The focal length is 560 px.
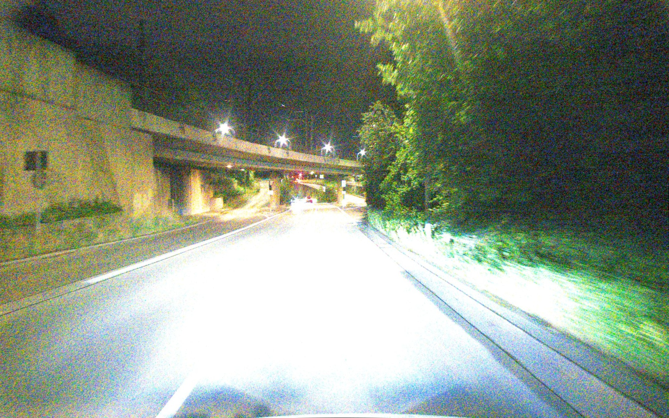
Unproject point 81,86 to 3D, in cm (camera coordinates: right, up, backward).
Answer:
(-1101, 482, -2397)

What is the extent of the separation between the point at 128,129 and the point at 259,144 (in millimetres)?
29893

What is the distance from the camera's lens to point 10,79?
18.9 m

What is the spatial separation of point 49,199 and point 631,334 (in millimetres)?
21080

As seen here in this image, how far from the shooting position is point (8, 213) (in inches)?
741

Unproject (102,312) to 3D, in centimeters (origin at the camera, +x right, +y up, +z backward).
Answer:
(-338, -145, -801)

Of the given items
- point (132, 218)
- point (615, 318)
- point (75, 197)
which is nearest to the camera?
point (615, 318)

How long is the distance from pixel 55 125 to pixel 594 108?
19.7 meters

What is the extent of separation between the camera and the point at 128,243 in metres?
21.9

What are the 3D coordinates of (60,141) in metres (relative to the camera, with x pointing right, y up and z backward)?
(-10.96, 2.39, -22.07)

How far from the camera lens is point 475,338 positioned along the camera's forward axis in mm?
6579

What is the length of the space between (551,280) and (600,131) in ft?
9.56

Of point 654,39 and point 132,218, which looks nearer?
point 654,39

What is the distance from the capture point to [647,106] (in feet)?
24.3

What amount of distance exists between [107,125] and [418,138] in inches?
730

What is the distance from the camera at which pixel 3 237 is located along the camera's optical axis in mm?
16634

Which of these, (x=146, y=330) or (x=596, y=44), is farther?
(x=596, y=44)

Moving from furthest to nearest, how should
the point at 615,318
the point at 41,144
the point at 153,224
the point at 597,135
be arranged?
1. the point at 153,224
2. the point at 41,144
3. the point at 597,135
4. the point at 615,318

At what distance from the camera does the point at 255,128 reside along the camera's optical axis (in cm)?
5687

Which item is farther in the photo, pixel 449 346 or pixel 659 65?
pixel 659 65

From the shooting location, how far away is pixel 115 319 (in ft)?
24.8

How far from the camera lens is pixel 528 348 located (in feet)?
20.1

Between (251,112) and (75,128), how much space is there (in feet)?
150
